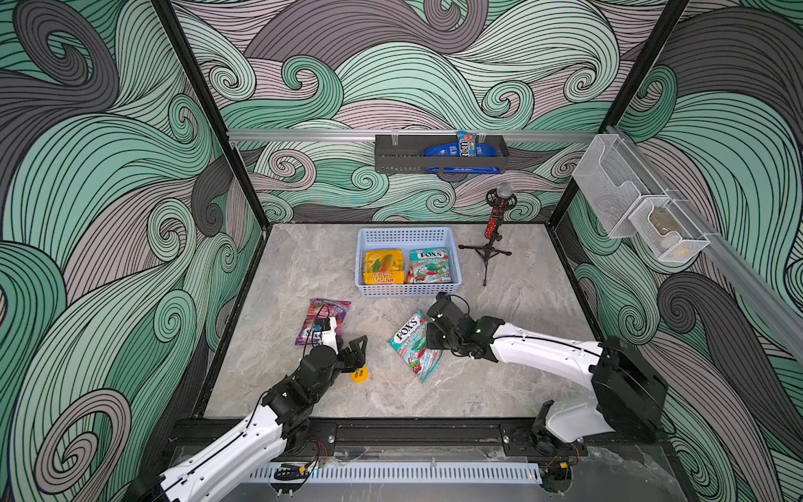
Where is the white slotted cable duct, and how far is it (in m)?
(523, 473), 0.705 m
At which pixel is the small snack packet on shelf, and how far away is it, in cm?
(467, 140), 92.5 cm
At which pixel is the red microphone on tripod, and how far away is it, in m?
(503, 198), 0.960 m
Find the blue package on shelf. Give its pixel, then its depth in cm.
(482, 149), 94.5 cm
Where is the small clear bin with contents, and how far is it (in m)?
(671, 236), 0.647 m
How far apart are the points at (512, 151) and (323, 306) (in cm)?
81.4
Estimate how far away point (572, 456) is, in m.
0.714
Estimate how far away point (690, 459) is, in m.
0.698
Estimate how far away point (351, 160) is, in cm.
107.6
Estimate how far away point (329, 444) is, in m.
0.738
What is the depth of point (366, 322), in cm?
96.1
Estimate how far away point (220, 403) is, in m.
0.805
